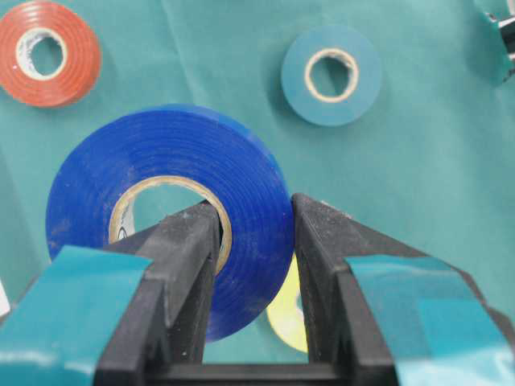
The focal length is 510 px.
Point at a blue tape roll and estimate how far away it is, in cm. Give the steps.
Position in the image: (331, 39)
Opposite edges: (282, 75), (381, 75)
Span in pixels = 381 - 282 = 99 px
Actual span ~ 7.1 cm
Depth = focal length * actual span / span in pixels = 510 * 7.1 / 99 = 36.6 cm
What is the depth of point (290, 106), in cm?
38.4
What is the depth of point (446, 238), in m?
0.391
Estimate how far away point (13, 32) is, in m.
0.367
